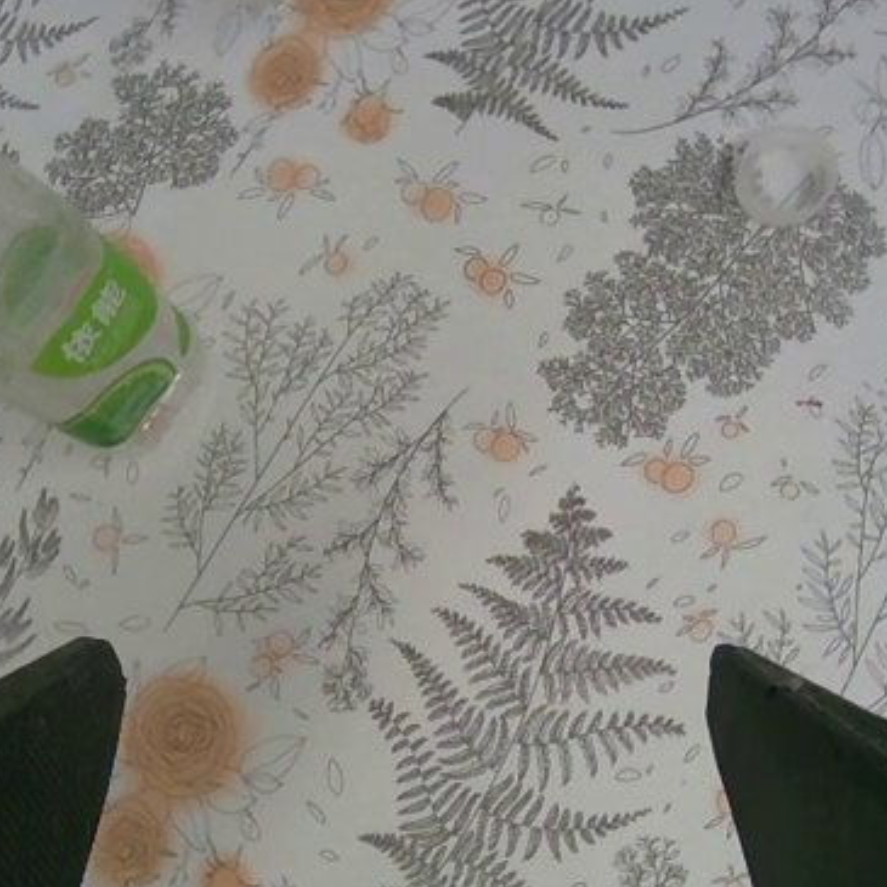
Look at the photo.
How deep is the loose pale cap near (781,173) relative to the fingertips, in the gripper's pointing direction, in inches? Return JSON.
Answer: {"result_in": 9.3}
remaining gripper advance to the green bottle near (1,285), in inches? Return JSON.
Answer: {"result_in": 4.9}
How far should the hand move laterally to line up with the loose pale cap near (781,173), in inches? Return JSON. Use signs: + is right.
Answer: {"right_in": 5.1}
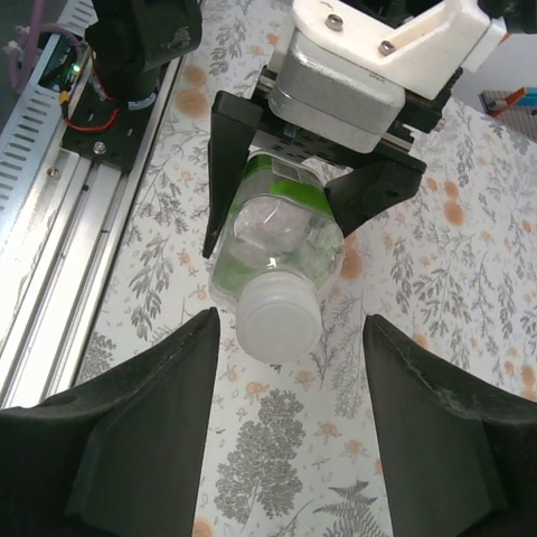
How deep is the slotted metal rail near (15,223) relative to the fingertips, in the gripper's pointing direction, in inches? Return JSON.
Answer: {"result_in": 8.1}
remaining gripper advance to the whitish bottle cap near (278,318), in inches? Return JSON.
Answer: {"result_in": 0.3}
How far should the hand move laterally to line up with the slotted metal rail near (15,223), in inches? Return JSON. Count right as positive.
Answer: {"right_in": -10.2}
